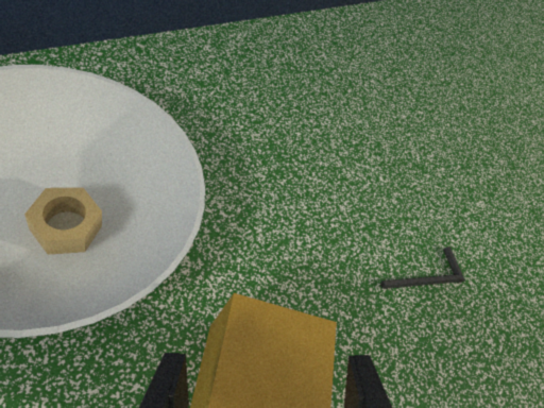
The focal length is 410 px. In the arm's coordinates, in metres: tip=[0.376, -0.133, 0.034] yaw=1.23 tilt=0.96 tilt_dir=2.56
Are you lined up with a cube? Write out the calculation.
Cube: pixel (266, 358)
Where the gripper would land, going straight down: (245, 392)
Error right in the picture ~ 0.009 m
Error up in the picture ~ 0.015 m
Picture right, in the arm's axes = (cos(yaw), sin(yaw)) = (cos(1.23), sin(1.23)) = (0.334, 0.942)
Picture up, in the arm's axes = (-sin(yaw), cos(yaw)) = (-0.942, 0.334)
Move = error right * picture right + error up * picture up = 0.009 * (0.334, 0.942) + 0.015 * (-0.942, 0.334) = (-0.011, 0.013) m
New position = tip + move = (0.376, -0.133) + (-0.011, 0.013) = (0.365, -0.120) m
Length of the move = sqrt((-0.011)**2 + 0.013**2) = 0.017 m
Lined up (within 0.02 m)? 0.017 < 0.02, so yes
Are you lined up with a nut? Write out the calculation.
Nut: pixel (58, 205)
Where the gripper would land, going straight down: (245, 392)
Error right in the picture ~ -0.100 m
Error up in the picture ~ 0.096 m
Picture right, in the arm's axes = (cos(yaw), sin(yaw)) = (cos(1.23), sin(1.23)) = (0.334, 0.942)
Picture up, in the arm's axes = (-sin(yaw), cos(yaw)) = (-0.942, 0.334)
Move = error right * picture right + error up * picture up = -0.100 * (0.334, 0.942) + 0.096 * (-0.942, 0.334) = (-0.124, -0.062) m
New position = tip + move = (0.376, -0.133) + (-0.124, -0.062) = (0.252, -0.195) m
Length of the move = sqrt((-0.124)**2 + (-0.062)**2) = 0.139 m
Lined up (within 0.02 m)? 0.139 >= 0.02, so no
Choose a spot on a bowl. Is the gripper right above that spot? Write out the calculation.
Bowl: pixel (118, 173)
Where the gripper would land, going straight down: (245, 392)
Error right in the picture ~ -0.075 m
Error up in the picture ~ 0.131 m
Picture right, in the arm's axes = (cos(yaw), sin(yaw)) = (cos(1.23), sin(1.23)) = (0.334, 0.942)
Picture up, in the arm's axes = (-sin(yaw), cos(yaw)) = (-0.942, 0.334)
Move = error right * picture right + error up * picture up = -0.075 * (0.334, 0.942) + 0.131 * (-0.942, 0.334) = (-0.148, -0.027) m
New position = tip + move = (0.376, -0.133) + (-0.148, -0.027) = (0.228, -0.160) m
Length of the move = sqrt((-0.148)**2 + (-0.027)**2) = 0.150 m
Lined up (within 0.02 m)? 0.150 >= 0.02, so no
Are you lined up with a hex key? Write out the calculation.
Hex key: pixel (429, 279)
Where the gripper would land, going straight down: (245, 392)
Error right in the picture ~ 0.149 m
Error up in the picture ~ 0.091 m
Picture right, in the arm's axes = (cos(yaw), sin(yaw)) = (cos(1.23), sin(1.23)) = (0.334, 0.942)
Picture up, in the arm's axes = (-sin(yaw), cos(yaw)) = (-0.942, 0.334)
Move = error right * picture right + error up * picture up = 0.149 * (0.334, 0.942) + 0.091 * (-0.942, 0.334) = (-0.036, 0.171) m
New position = tip + move = (0.376, -0.133) + (-0.036, 0.171) = (0.340, 0.038) m
Length of the move = sqrt((-0.036)**2 + 0.171**2) = 0.175 m
Lined up (within 0.02 m)? 0.175 >= 0.02, so no
